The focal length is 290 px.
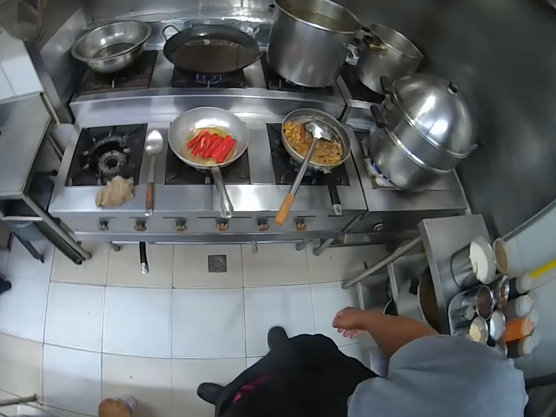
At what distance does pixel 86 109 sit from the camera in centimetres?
95.7

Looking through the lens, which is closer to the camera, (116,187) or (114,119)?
(116,187)

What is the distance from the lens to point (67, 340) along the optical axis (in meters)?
1.079

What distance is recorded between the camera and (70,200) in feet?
2.599

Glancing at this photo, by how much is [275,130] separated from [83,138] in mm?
772

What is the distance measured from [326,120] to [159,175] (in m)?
0.676

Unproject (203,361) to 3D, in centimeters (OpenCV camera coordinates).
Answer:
(-34.5, 78.6, 126.5)

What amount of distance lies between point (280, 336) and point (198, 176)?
89.2cm

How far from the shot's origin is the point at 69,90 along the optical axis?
2.777ft

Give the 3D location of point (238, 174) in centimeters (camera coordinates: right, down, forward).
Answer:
(-13.5, -11.9, 97.5)

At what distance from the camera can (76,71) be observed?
2.875ft

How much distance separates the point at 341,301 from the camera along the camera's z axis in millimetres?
1572

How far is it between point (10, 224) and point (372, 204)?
159.2 centimetres

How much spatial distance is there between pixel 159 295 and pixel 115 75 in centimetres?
112.4

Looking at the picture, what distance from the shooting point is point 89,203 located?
31.85 inches

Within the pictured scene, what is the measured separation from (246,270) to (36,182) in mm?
1187

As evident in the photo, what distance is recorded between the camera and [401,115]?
2.959 ft

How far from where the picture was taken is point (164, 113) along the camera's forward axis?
1081 millimetres

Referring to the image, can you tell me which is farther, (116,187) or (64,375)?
(64,375)

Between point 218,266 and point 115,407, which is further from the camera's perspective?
point 218,266

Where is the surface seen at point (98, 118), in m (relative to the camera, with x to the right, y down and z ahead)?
(-0.740, -0.390, 0.982)
